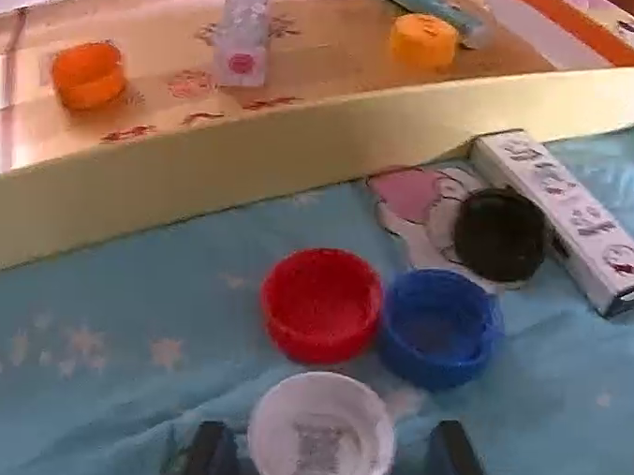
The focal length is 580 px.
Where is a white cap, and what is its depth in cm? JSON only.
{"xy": [321, 443], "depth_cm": 12.3}
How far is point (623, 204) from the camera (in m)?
0.188
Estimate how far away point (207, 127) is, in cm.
14.8
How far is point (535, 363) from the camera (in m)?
0.144
